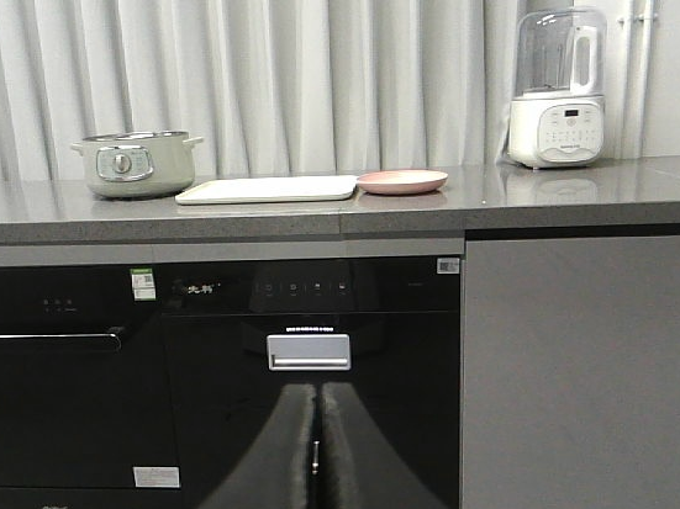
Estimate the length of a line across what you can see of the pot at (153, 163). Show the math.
Actual span ~ 23.6 cm
Opposite edges: (84, 166), (192, 162)
Span in pixels = sqrt((192 - 84)**2 + (166 - 162)**2) = 108 px
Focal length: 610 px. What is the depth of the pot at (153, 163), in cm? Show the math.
Depth = focal length * actual span / span in pixels = 610 * 23.6 / 108 = 133.3 cm
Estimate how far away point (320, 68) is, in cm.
163.9
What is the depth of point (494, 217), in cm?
108.3
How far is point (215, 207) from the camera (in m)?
1.233
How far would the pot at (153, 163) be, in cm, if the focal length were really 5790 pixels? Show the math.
Depth = focal length * actual span / span in pixels = 5790 * 23.6 / 108 = 1265.2 cm
